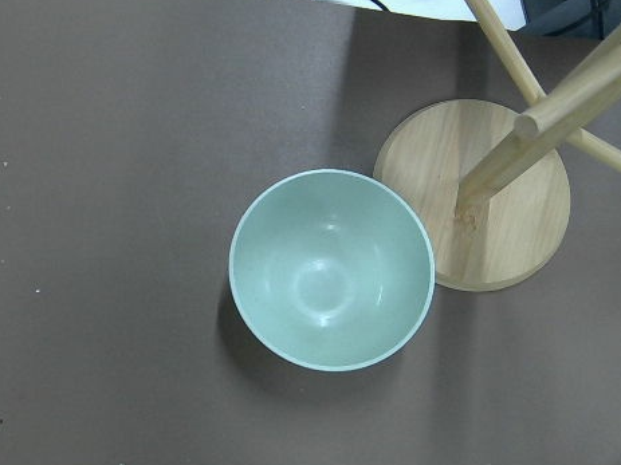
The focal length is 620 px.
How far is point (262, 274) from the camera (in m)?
0.435
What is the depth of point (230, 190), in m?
0.473
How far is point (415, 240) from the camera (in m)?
0.417
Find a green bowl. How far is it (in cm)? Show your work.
Pixel: (331, 271)
Edge pixels: (228, 270), (433, 270)
Size in pixels = 433 - 228 = 205 px
True size ≈ 13.4 cm
Distance from the camera = focal length × true size / size in pixels = 620 × 13.4 / 205 = 40.5 cm
